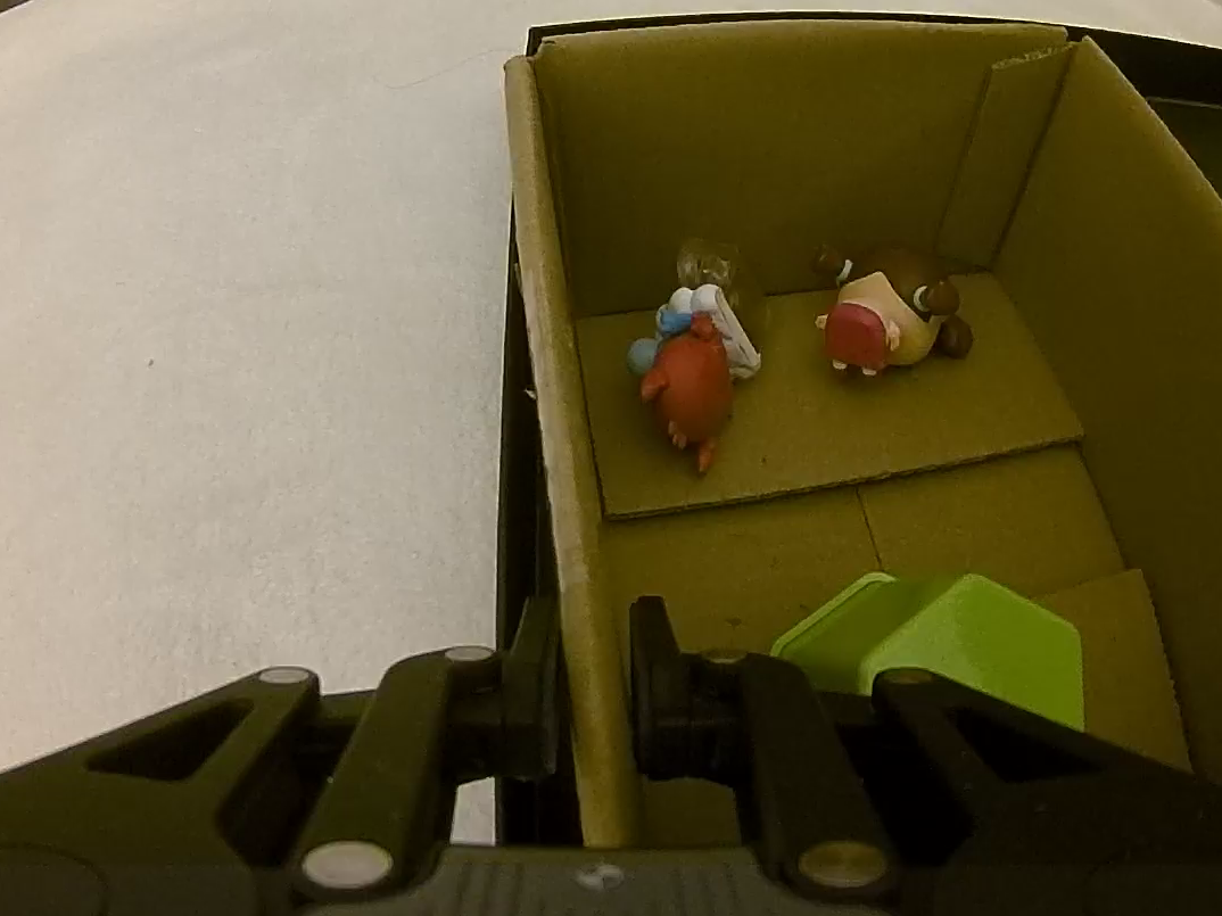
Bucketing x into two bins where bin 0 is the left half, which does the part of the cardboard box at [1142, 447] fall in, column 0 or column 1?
column 1
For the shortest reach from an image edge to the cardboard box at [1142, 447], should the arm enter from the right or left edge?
right
